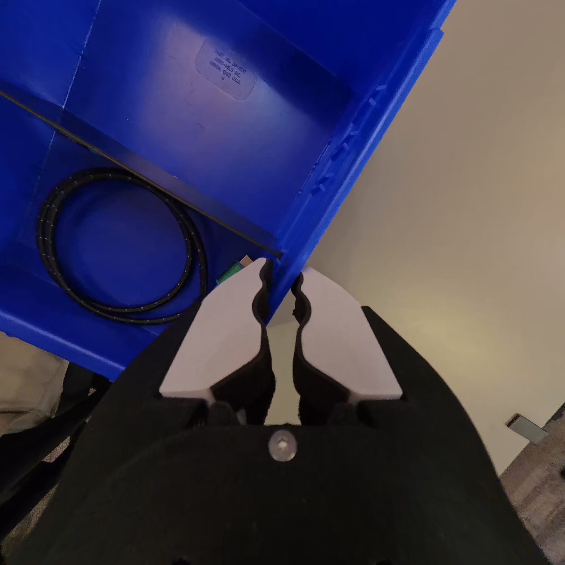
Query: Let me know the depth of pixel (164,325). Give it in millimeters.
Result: Somewhere near 219 millimeters.
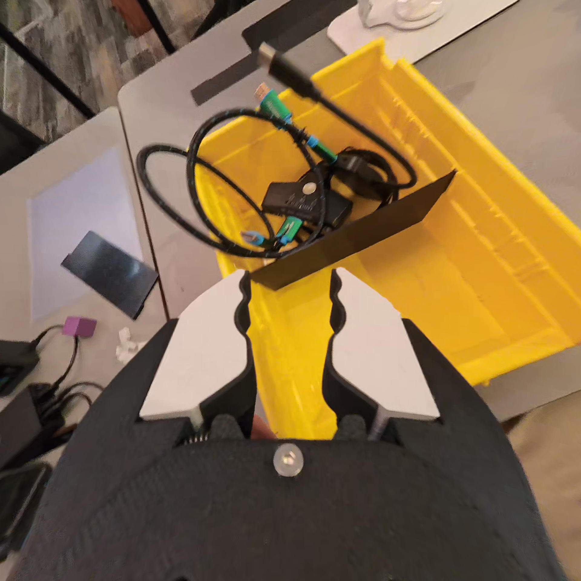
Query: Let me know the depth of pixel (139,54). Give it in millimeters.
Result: Somewhere near 1834 millimeters.
